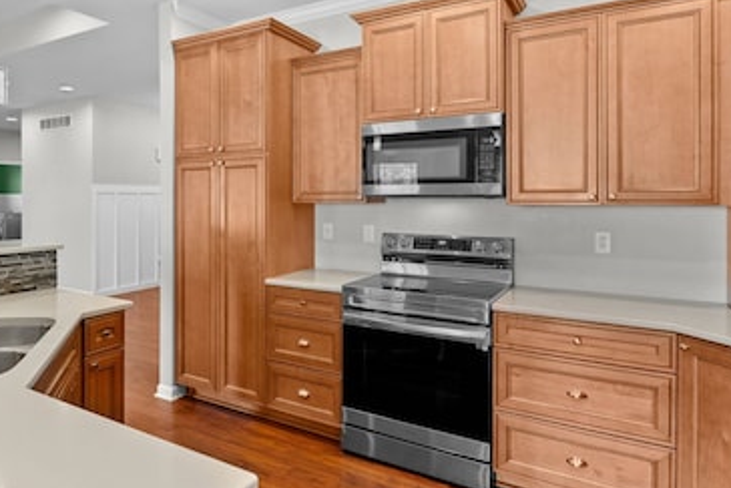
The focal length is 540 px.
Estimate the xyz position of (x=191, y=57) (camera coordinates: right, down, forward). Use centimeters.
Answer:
(-115, -123, 330)

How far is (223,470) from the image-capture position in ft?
3.20

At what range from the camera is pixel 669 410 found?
95.6 inches

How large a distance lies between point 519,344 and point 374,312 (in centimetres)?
68

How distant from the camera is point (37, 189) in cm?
670

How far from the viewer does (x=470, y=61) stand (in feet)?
9.35

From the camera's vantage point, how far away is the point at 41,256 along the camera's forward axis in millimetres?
2522

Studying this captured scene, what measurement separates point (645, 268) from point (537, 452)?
1.07 metres

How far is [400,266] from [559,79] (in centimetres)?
131

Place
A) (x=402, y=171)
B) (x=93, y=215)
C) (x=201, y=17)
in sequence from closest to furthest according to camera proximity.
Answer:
1. (x=402, y=171)
2. (x=201, y=17)
3. (x=93, y=215)

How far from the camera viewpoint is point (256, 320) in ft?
10.5

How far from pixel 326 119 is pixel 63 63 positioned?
307cm

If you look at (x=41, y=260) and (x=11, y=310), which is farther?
(x=41, y=260)

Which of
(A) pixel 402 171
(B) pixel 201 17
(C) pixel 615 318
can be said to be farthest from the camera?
(B) pixel 201 17

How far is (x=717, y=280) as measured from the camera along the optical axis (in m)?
2.87

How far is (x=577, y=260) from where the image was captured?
308 centimetres

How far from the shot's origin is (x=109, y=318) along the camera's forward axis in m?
2.22

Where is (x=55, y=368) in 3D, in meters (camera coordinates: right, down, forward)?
(-1.07, 0.43, 1.70)

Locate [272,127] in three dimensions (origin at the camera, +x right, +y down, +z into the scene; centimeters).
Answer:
(-58, -71, 314)

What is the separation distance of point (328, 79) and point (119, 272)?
192 inches

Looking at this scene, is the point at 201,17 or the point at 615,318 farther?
the point at 201,17

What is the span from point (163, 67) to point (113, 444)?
9.76ft

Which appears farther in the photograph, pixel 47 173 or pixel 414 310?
pixel 47 173
